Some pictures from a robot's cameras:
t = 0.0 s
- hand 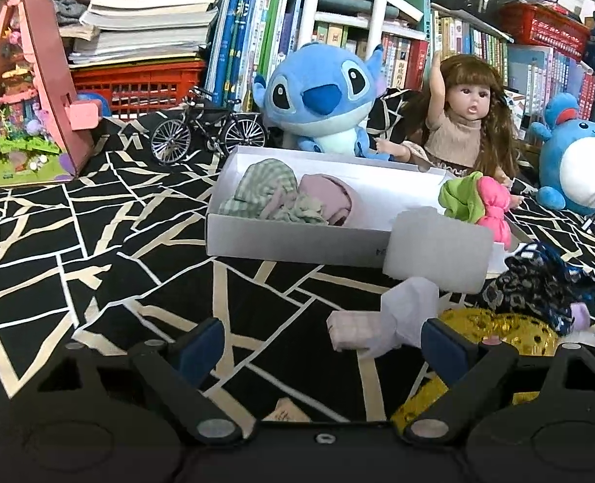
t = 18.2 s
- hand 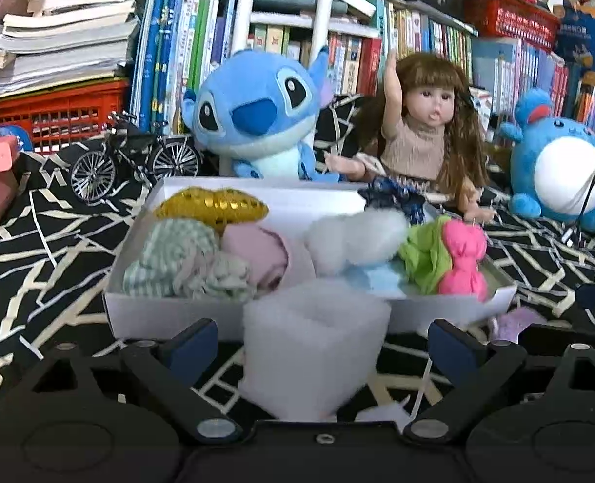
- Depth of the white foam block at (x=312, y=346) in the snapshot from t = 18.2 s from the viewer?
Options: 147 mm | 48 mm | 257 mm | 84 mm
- 147 mm
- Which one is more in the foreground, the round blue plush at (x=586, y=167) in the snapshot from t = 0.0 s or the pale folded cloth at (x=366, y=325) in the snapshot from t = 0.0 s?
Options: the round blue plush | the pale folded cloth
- the pale folded cloth
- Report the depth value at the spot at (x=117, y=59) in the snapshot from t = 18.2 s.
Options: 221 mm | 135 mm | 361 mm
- 361 mm
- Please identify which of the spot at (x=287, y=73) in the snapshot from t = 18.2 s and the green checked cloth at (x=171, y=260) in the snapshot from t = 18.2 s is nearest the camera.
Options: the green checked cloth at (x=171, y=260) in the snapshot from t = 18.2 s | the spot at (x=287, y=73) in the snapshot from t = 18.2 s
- the green checked cloth at (x=171, y=260) in the snapshot from t = 18.2 s
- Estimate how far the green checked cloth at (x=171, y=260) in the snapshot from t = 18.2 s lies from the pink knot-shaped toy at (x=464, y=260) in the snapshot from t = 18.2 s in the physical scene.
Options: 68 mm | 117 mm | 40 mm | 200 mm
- 200 mm
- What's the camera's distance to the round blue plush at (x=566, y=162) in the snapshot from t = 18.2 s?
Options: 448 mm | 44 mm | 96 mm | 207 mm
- 448 mm
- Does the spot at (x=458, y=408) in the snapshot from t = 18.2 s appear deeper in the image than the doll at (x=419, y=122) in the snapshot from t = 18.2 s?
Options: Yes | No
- No
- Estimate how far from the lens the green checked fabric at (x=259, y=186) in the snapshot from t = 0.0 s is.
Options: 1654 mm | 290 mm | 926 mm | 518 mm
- 290 mm
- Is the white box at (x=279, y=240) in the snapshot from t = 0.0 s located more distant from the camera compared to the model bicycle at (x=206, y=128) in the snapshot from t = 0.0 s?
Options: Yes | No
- No
